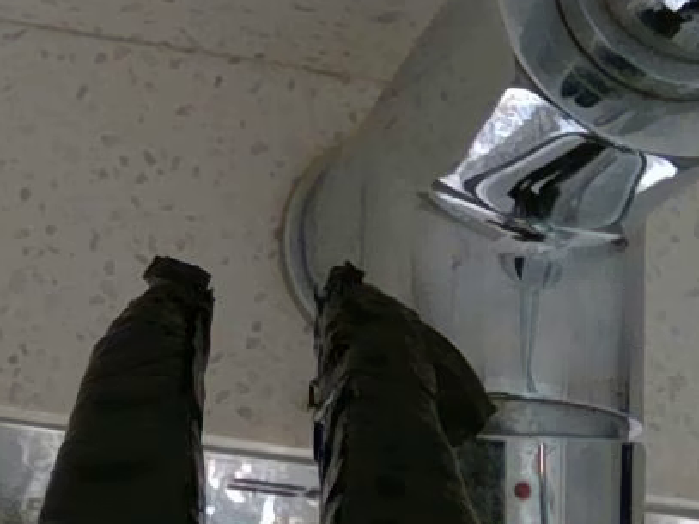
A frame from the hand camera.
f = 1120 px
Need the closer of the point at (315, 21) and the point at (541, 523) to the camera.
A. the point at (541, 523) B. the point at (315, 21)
A
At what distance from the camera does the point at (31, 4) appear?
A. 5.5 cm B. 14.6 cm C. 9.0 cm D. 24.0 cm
D
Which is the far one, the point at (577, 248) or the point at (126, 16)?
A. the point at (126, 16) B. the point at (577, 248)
A
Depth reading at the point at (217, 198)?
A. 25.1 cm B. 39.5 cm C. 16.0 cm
A
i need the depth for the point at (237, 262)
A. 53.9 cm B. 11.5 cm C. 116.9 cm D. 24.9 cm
D
